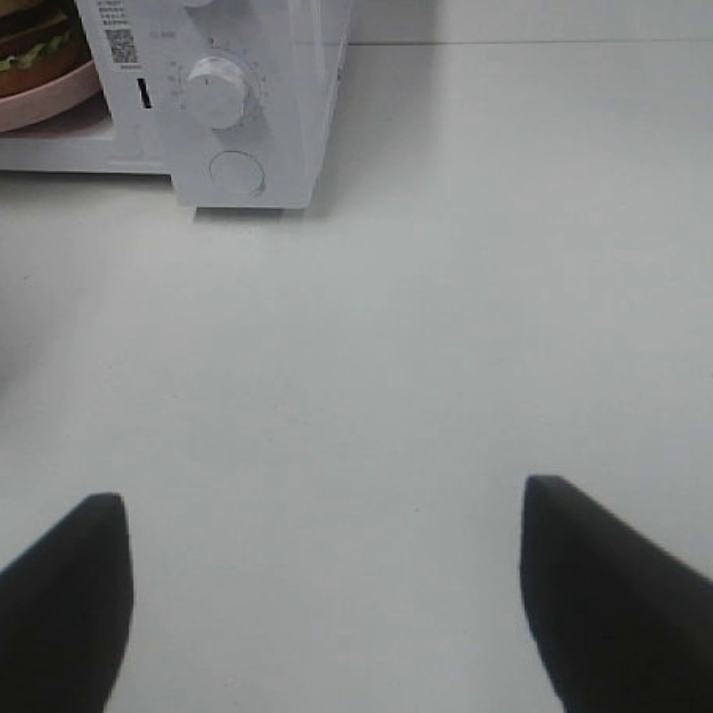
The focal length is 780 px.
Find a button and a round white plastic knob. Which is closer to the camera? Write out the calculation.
Button: pixel (237, 173), depth ≈ 50.1 cm
Round white plastic knob: pixel (215, 95), depth ≈ 44.2 cm
Comparison: 44.2 < 50.1
Answer: round white plastic knob
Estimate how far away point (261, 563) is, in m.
0.379
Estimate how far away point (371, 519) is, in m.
0.390
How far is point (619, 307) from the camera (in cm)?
47.0
